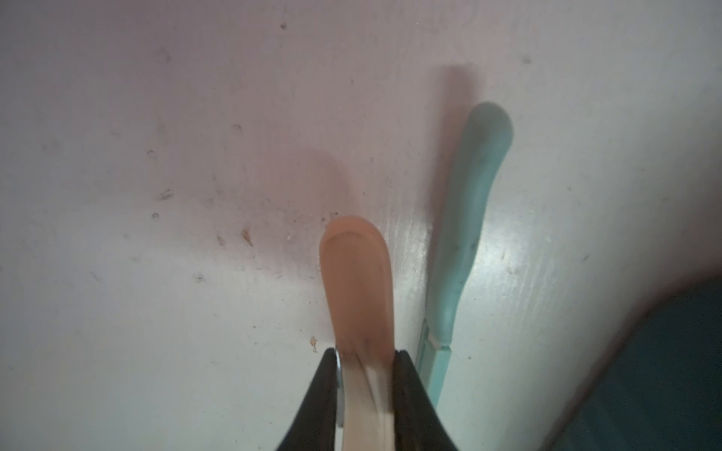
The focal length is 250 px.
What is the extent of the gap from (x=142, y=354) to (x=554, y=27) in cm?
22.9

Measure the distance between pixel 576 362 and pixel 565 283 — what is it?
4.8cm

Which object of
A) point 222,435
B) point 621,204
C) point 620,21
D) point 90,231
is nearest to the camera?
point 620,21

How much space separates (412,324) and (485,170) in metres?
0.076

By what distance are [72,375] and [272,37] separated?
222 mm

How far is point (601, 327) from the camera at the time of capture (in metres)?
0.112

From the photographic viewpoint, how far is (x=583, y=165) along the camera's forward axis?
8.5 centimetres

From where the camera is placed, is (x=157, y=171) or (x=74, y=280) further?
(x=74, y=280)

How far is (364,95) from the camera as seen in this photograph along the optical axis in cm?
8.2

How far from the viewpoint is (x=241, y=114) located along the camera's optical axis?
8.7 centimetres

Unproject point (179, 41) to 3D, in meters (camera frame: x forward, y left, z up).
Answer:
(0.080, 0.058, 0.053)

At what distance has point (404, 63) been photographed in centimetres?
7.7

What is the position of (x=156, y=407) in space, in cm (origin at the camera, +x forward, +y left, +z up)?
(16.4, 13.4, -11.4)

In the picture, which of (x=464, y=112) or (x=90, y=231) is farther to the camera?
(x=90, y=231)

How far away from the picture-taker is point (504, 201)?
9.3cm

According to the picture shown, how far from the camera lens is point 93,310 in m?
0.131

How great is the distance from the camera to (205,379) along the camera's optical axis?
0.488 ft

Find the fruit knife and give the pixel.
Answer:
(357,280)

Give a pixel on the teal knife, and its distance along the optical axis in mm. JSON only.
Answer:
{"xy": [469, 234], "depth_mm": 93}
